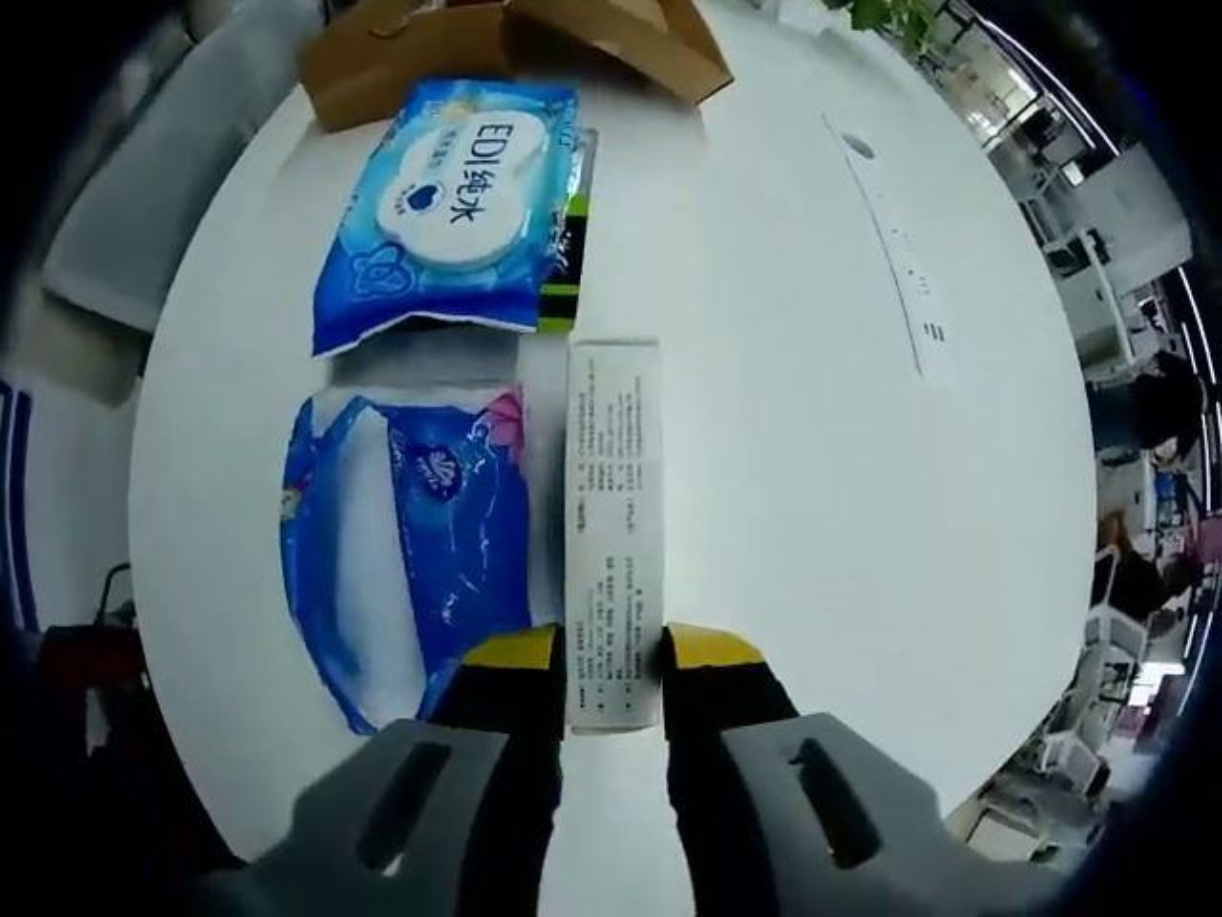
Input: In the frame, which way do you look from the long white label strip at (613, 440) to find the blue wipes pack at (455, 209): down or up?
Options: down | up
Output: up
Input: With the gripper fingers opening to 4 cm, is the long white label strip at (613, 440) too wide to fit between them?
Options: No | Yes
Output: No
